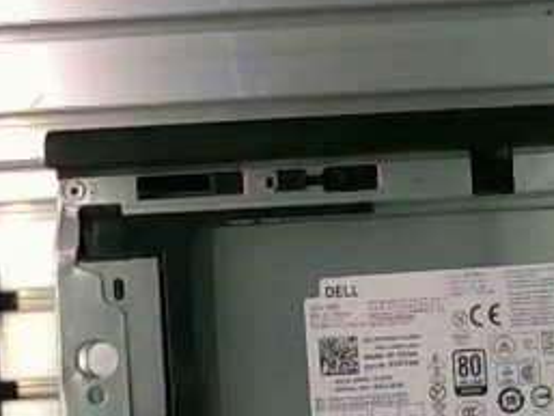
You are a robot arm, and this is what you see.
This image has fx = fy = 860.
**Question:** What's the front-to-back distance from the surface at (x=544, y=227) to the surface at (x=341, y=59), relative to the camera in millimetres? Answer in JSON.
**Answer:** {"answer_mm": 161}

**Question:** What's the front-to-back distance from the surface at (x=188, y=414) to the surface at (x=195, y=93), relative to the camera in millimetres? Answer in JSON.
**Answer:** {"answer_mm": 170}

**Question:** Between the surface at (x=188, y=414) and the surface at (x=341, y=59), how far is it in millimetres? Answer in JSON.
**Answer:** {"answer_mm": 213}

**Question:** I need to know: is the surface at (x=154, y=63) over 900 mm from the camera? Answer in JSON.
**Answer:** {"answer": false}

**Question:** Say the depth of the surface at (x=475, y=229). Measure in millimetres. Answer in JSON.
**Answer:** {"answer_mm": 221}

**Question:** distance from camera to the surface at (x=447, y=350) in millimetres? Answer in JSON.
**Answer:** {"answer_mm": 220}

**Question:** Measure the straight-line distance from the surface at (x=475, y=229) to the surface at (x=447, y=350). Measure in millimetres. Answer in JSON.
**Answer:** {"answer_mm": 32}

**Question:** What's the 3D distance the surface at (x=154, y=63) to the surface at (x=544, y=227) in millimetres? Answer in JSON.
**Answer:** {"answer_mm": 215}

